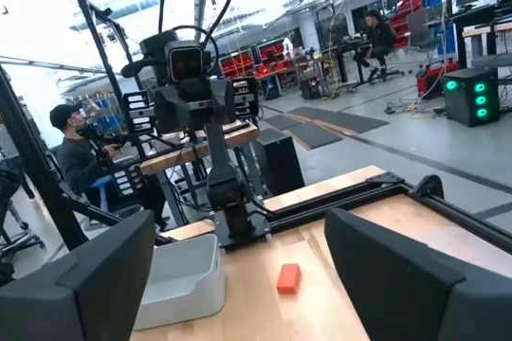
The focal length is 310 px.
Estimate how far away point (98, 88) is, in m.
4.837
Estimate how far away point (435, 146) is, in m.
2.811
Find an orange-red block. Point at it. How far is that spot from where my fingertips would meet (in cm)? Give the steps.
Where the fingertips would meet: pixel (245, 219), depth: about 10.9 cm
Orange-red block: pixel (289, 278), depth: about 51.5 cm
Forward = object depth - fingertip depth = 51.5 - 10.9 = 40.6 cm
Right of the fingertips: about 11.4 cm
Down from the fingertips: about 16.8 cm
Total distance = sqrt(forward^2 + right^2 + down^2) = sqrt(40.6^2 + 11.4^2 + 16.8^2) = 45.4 cm
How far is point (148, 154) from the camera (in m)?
2.147
